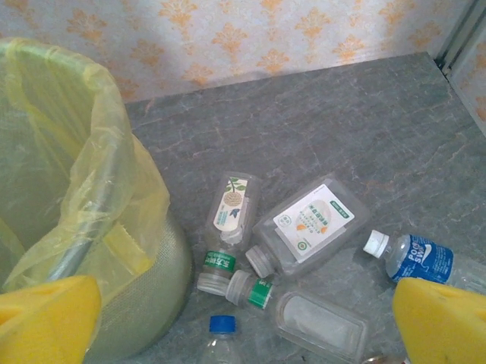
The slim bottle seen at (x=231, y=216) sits 29.4 cm from the gripper's fingertips.
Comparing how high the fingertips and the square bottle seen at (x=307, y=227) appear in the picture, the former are lower.
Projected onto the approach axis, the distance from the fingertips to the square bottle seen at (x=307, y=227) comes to 24.4 cm.
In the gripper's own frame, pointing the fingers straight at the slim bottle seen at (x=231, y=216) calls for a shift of 1.9 cm to the left and 14.0 cm down.
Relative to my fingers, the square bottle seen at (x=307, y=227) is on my right.
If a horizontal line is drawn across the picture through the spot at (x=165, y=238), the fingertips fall below it.
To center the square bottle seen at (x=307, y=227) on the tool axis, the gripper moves 7.8 cm to the right and 14.8 cm down.
